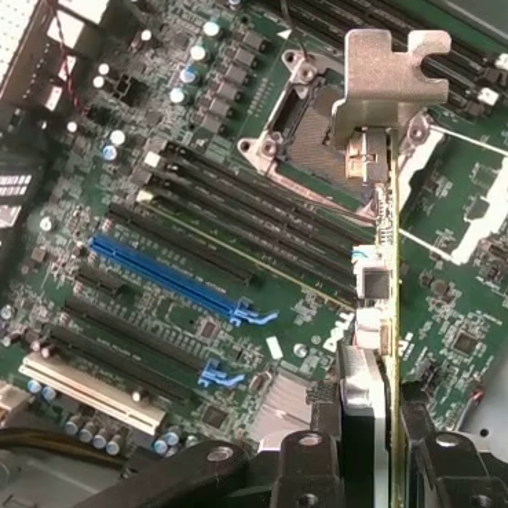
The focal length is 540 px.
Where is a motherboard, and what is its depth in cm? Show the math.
Pixel: (179, 295)
Opposite edges: (69, 121), (507, 346)
Size in pixels = √((507 − 69)² + (346 − 121)²) = 492 px
Physical size ≈ 28.4 cm
Depth = focal length × physical size ÷ size in pixels = 540 × 28.4 ÷ 492 = 31.2 cm
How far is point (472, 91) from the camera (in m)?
0.303
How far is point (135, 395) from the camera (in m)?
0.317
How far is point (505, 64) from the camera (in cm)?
29.0
